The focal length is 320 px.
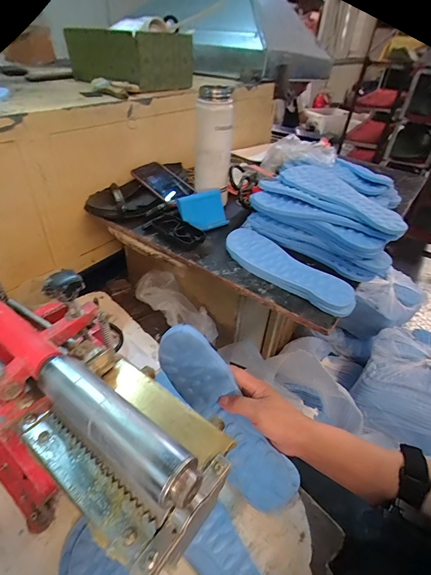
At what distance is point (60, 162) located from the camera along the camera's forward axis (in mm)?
615

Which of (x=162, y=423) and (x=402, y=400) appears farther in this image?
(x=402, y=400)

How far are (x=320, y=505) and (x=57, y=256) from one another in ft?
2.197

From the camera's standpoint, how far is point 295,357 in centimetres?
93.3

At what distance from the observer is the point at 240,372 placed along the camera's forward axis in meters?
0.397

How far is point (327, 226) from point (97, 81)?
2.056 ft

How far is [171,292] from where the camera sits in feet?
2.296

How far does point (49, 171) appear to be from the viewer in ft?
1.972

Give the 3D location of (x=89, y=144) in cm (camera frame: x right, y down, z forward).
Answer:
(-26.0, -29.4, 65.0)

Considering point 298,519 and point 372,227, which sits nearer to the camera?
point 298,519

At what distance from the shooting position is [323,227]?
21.29 inches

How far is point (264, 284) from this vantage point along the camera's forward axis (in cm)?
53.6

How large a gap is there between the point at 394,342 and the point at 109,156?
984 mm

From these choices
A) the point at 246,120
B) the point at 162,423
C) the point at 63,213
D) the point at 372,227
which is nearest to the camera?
the point at 162,423

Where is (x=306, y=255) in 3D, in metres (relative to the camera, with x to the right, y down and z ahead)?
(0.174, -0.061, 0.599)

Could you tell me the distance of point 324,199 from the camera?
22.46 inches

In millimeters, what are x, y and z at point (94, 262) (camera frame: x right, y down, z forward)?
(-300, -63, 783)

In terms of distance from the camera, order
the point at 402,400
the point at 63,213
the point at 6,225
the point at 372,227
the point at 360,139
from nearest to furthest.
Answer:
the point at 372,227, the point at 6,225, the point at 63,213, the point at 402,400, the point at 360,139

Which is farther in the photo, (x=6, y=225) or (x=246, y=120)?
(x=246, y=120)

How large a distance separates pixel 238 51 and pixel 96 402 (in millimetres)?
1173

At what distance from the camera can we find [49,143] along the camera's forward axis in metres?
0.586

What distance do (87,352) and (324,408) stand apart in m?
0.766

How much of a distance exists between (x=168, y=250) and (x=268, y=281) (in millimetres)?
197
